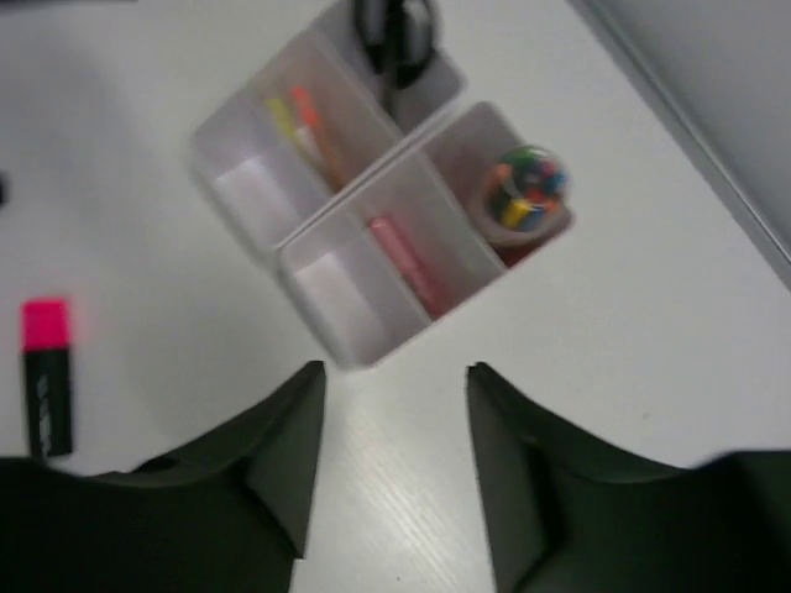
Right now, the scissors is 23.3 centimeters from the gripper tips.
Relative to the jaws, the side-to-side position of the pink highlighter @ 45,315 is 23.6 centimeters left.
